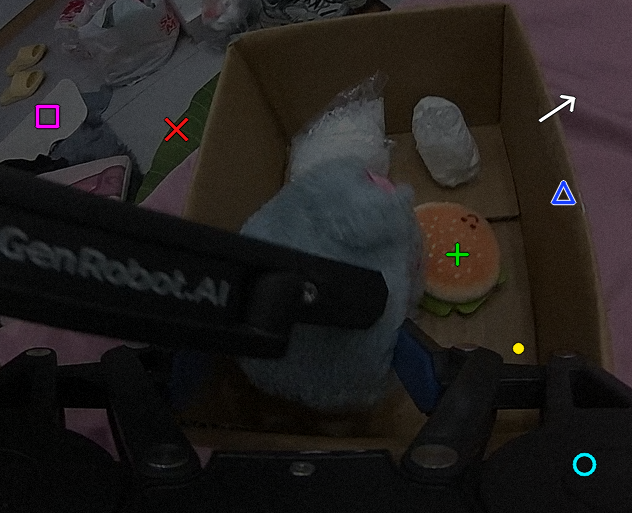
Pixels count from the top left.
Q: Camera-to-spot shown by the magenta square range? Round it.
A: 124 centimeters
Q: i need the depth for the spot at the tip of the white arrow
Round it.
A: 25 centimeters
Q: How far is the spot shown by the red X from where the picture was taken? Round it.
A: 104 centimeters
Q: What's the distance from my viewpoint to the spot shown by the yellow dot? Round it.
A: 21 centimeters
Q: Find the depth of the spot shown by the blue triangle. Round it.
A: 16 centimeters
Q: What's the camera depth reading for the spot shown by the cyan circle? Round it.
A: 5 centimeters
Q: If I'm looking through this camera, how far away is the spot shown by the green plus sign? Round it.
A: 21 centimeters
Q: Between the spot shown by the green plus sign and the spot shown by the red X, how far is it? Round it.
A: 97 centimeters
